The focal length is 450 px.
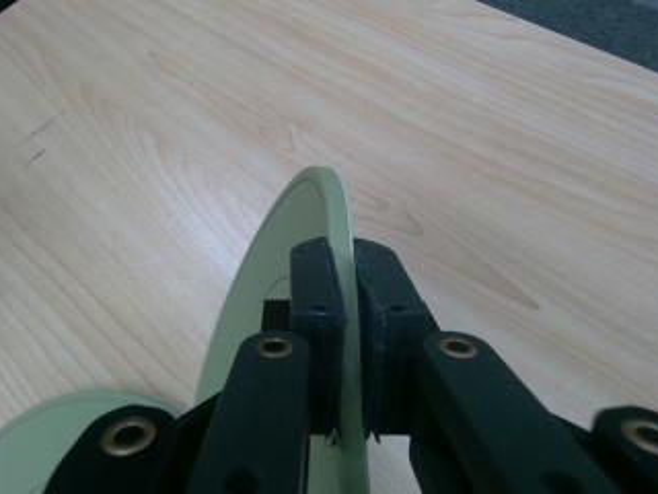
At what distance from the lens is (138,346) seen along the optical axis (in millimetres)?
242

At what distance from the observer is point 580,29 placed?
1.129 m

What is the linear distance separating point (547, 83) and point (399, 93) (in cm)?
9.7

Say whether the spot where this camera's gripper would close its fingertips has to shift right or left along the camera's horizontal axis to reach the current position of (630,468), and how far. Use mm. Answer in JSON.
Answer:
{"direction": "right", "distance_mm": 33}

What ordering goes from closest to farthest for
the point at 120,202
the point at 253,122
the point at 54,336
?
1. the point at 54,336
2. the point at 120,202
3. the point at 253,122

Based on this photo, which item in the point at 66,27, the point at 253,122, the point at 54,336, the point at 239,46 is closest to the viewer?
the point at 54,336

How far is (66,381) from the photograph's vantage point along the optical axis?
0.237 m

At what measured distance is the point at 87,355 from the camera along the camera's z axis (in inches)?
9.53

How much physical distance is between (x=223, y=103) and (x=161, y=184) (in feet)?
0.246

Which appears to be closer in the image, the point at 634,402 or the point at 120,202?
the point at 634,402

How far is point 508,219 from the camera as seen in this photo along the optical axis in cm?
26.4

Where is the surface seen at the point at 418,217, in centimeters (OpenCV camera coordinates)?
(5.2, -1.8, 26.7)

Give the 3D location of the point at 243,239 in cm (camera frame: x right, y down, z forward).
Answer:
(-5.2, -0.4, 26.8)

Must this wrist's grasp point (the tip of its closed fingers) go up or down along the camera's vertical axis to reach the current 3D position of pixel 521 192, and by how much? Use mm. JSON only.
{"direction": "up", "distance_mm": 39}

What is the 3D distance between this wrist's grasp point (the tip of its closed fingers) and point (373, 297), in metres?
0.032

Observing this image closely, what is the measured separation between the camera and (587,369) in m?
0.226

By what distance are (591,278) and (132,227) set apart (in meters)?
0.267

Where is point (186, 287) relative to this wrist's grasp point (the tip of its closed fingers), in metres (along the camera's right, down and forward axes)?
(-0.085, 0.017, 0.144)

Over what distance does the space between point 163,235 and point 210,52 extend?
6.22 inches

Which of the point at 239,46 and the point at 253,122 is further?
the point at 239,46

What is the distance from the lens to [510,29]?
1.074 feet

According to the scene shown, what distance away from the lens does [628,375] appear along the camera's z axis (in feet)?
0.734

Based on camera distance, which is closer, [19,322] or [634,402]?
[634,402]

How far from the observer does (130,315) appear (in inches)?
9.86

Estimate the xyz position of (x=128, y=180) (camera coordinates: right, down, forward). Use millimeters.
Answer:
(-135, -45, 291)

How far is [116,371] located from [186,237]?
8.6 centimetres

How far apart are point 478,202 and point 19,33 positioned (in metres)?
0.397
